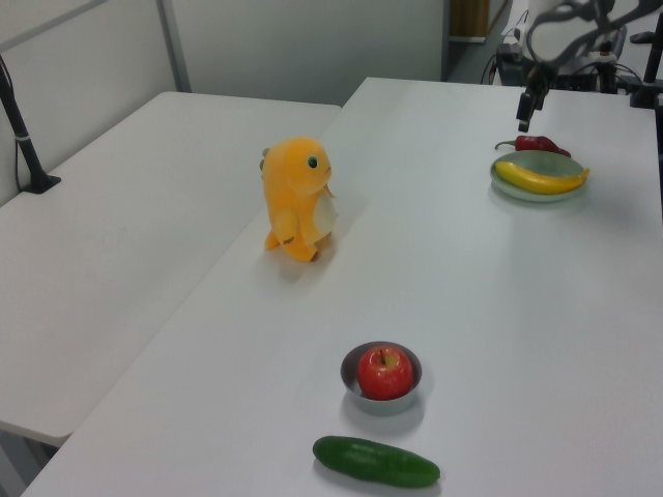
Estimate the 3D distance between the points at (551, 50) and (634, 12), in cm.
15.3
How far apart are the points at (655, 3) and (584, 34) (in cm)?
12.1
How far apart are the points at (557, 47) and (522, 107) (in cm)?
22.5
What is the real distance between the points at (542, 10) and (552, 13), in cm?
10.3
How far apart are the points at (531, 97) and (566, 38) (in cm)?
22.1
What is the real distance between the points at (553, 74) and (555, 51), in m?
0.19
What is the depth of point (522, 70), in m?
1.33
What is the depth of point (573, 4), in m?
1.13
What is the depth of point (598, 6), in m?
1.04
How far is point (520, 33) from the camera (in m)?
1.31
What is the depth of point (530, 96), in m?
1.31
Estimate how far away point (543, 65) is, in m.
1.29
